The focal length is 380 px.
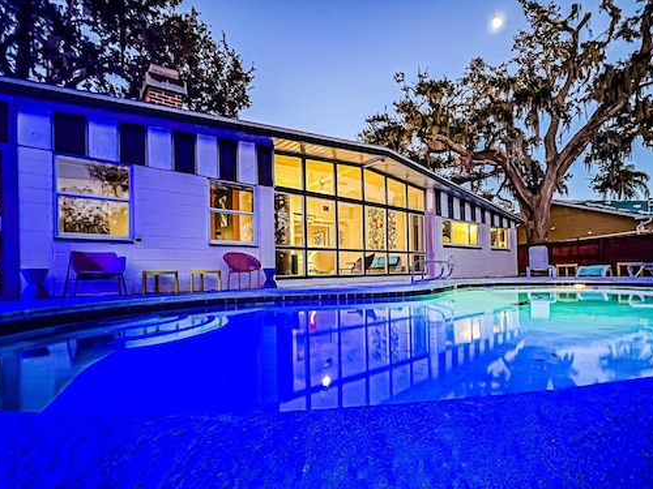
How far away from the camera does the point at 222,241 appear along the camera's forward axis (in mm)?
8269

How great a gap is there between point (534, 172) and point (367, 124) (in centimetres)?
810

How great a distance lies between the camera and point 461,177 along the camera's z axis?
18.6 meters

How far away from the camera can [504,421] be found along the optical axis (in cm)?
105

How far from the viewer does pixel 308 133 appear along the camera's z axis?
8.59 metres

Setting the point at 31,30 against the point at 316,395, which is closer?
the point at 316,395

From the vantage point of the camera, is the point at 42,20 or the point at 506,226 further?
the point at 506,226

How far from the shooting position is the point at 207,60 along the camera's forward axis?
17265mm

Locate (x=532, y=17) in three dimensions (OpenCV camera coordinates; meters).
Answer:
(8.22, -8.98, 15.46)

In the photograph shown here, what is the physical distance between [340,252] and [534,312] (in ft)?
20.8

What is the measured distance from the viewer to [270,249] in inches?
345

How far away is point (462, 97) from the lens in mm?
16358

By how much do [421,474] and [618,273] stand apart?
592 inches

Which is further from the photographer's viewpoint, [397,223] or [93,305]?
[397,223]

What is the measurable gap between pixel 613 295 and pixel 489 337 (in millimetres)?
4986

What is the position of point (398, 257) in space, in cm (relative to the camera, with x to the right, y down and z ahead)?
(222, 42, 1148)

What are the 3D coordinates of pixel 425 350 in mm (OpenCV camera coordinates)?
(859, 917, 3217)

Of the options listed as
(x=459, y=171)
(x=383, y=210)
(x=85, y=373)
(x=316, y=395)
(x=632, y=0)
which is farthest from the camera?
(x=459, y=171)

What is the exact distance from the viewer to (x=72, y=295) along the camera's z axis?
6603 millimetres

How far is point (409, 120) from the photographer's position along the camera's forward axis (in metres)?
16.7

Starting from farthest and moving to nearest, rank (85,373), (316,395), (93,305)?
(93,305)
(85,373)
(316,395)

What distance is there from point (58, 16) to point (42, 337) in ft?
43.1

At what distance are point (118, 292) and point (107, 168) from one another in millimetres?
2391
